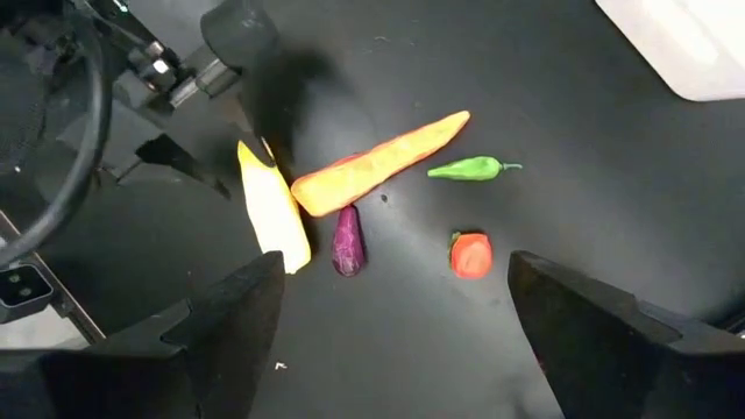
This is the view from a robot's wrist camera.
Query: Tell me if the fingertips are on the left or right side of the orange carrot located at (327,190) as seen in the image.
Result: Right
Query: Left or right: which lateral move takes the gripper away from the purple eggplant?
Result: Right
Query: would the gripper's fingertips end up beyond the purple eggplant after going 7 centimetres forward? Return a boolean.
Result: False
